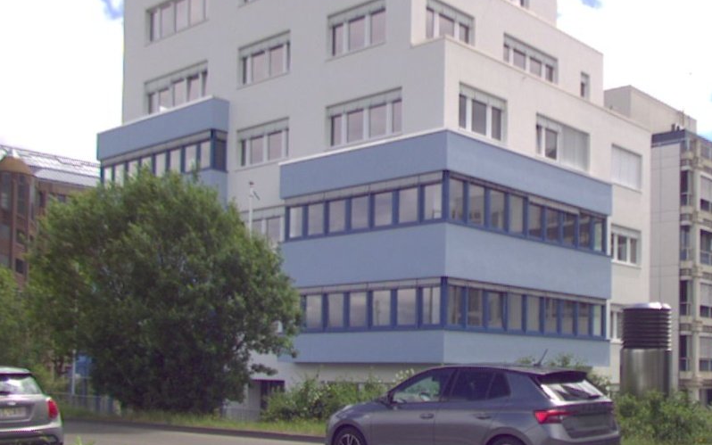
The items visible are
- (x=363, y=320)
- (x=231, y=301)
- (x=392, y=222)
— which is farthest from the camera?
(x=363, y=320)

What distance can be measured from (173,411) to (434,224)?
1266cm

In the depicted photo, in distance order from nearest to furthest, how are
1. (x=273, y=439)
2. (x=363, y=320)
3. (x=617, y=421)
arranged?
(x=617, y=421)
(x=273, y=439)
(x=363, y=320)

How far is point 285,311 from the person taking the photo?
21.6 m

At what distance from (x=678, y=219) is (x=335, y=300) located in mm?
28439

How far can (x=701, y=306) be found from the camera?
57191mm

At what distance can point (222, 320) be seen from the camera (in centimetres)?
2111

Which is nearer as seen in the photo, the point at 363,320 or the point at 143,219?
the point at 143,219

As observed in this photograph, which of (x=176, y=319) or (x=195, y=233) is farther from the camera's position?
(x=195, y=233)

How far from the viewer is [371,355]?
32.7 meters

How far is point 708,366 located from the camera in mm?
57461

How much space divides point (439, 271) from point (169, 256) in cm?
1039

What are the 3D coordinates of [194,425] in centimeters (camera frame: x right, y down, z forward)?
(-347, 424, 1909)

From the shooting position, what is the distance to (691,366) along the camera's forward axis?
182ft

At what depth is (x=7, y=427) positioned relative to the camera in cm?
1132

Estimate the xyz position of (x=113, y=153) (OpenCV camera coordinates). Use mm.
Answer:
(-12252, -3263, 47543)

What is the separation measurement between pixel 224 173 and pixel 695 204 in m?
32.1

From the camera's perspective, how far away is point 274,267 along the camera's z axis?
22421 millimetres

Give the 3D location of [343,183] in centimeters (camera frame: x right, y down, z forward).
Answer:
(-43, -142, 3483)

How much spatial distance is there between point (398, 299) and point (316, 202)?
573 cm

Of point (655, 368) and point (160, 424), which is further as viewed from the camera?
point (655, 368)

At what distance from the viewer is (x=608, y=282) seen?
126 ft

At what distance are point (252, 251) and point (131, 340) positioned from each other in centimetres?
341
